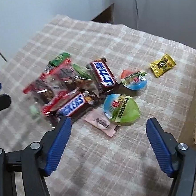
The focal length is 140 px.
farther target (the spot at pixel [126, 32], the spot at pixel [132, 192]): The spot at pixel [126, 32].
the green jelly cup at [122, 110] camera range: 179 mm.
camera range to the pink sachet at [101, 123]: 190 mm.
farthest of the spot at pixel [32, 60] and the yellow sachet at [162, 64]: The spot at pixel [32, 60].
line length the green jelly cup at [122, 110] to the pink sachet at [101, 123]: 36 mm.
